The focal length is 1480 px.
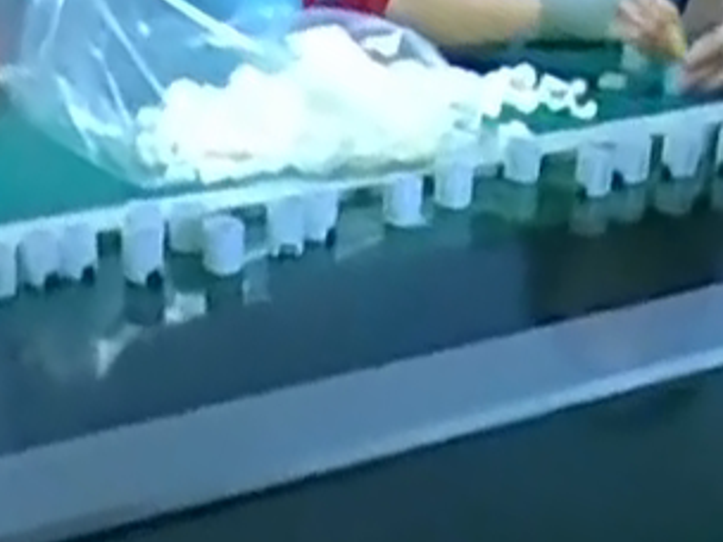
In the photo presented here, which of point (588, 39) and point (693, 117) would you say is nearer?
point (693, 117)

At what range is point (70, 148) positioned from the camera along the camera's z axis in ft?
4.144

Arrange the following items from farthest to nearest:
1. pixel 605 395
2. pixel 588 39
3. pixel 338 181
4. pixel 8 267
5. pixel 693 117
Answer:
pixel 588 39, pixel 693 117, pixel 338 181, pixel 8 267, pixel 605 395

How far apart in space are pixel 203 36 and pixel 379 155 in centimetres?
19.9

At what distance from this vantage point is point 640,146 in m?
1.407

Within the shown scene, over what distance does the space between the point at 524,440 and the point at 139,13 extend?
1.900 ft

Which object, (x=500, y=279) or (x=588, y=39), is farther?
(x=588, y=39)

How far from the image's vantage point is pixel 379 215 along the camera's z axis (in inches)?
51.85

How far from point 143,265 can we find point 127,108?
238mm

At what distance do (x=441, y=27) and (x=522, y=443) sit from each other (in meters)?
0.853

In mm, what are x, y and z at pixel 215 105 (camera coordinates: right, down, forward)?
(-151, -171, 1527)

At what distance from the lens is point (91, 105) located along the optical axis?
130.3cm

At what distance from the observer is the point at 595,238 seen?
1.322 m

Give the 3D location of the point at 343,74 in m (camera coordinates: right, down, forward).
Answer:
(-0.019, -0.201, 1.528)

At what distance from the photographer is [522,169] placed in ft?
4.574

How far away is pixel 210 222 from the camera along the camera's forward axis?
43.83 inches

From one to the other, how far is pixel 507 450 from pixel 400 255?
36.2 cm

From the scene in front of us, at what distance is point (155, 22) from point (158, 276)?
32.4 cm

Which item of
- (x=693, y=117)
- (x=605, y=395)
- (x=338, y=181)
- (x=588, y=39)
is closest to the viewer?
(x=605, y=395)

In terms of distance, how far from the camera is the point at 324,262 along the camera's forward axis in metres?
1.248

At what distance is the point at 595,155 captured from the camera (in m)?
1.380

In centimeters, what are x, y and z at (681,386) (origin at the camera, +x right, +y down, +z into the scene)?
(21.2, 7.7, 99.4)

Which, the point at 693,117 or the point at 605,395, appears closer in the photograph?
the point at 605,395
